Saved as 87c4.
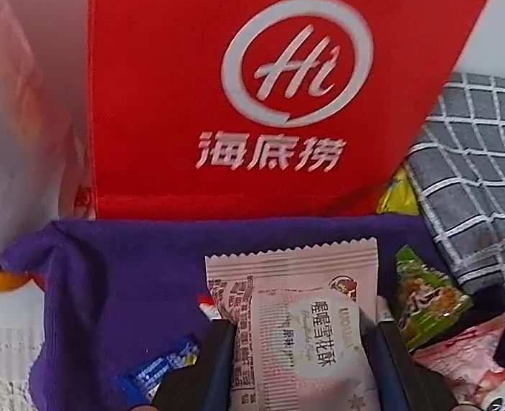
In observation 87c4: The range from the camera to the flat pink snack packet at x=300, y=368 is 4 inches.
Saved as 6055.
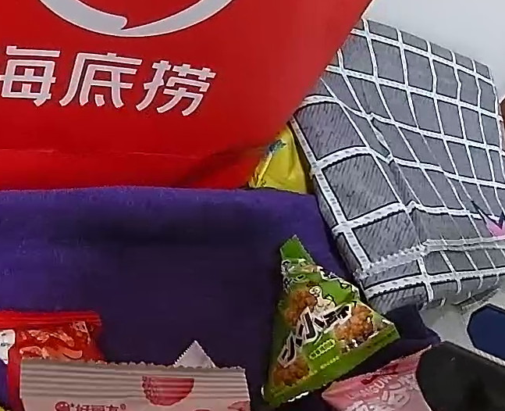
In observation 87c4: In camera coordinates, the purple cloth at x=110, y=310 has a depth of 11 inches.
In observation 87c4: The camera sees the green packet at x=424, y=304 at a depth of 11 inches.
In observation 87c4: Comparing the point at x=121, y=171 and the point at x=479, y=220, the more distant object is the point at x=479, y=220.
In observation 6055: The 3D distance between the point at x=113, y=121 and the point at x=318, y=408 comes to 7 inches.
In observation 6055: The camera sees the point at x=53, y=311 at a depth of 7 inches.
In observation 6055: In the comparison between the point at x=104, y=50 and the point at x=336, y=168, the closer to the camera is the point at x=104, y=50.
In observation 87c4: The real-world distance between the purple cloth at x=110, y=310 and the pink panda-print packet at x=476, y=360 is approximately 9 inches.
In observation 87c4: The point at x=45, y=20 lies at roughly 11 inches from the camera.
